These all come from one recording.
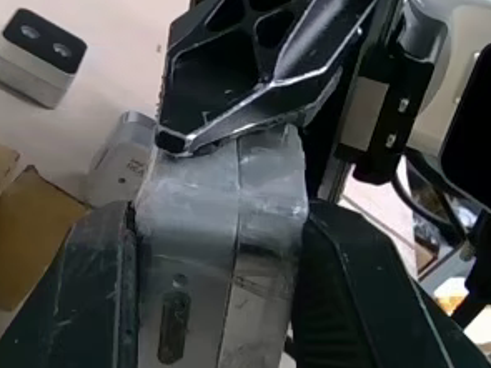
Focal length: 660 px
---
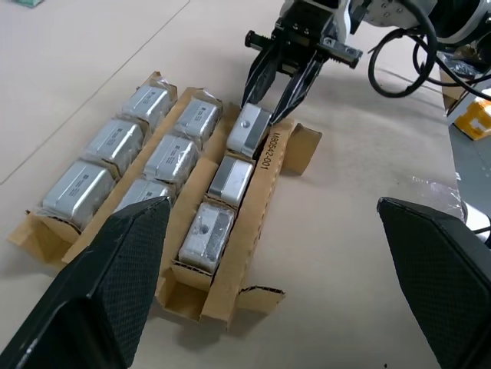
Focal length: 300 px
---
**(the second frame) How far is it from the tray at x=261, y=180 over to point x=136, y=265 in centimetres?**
It comes to 15.3cm.

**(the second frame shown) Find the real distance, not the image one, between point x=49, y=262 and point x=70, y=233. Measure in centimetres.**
Straight line: 2.6cm.

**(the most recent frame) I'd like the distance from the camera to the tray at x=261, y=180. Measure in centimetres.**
Roughly 22.0cm.

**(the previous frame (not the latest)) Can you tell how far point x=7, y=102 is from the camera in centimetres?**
It's 28.3cm away.

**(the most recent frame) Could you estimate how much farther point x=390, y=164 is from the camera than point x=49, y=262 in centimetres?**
Roughly 10.2cm farther from the camera.

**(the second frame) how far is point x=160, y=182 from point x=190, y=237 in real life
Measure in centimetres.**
Roughly 4.4cm.

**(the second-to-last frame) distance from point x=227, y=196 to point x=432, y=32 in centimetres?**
I get 9.0cm.

